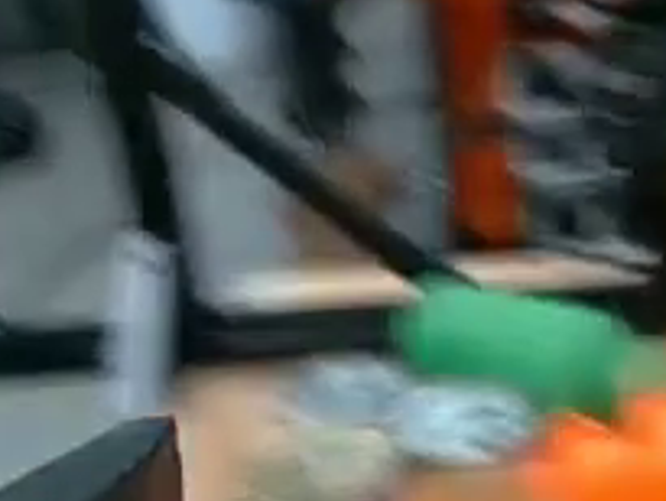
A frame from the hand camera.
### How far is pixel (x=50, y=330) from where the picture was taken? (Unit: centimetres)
Around 84.3 cm.

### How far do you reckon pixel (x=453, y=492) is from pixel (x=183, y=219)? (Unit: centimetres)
Around 34.1 cm.

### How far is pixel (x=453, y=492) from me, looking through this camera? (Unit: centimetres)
Around 47.7 cm.

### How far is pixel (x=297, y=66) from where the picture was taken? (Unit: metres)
Around 3.641 m.

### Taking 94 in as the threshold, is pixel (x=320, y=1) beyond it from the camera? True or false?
True.

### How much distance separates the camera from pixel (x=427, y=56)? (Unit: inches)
Around 101.4 in.

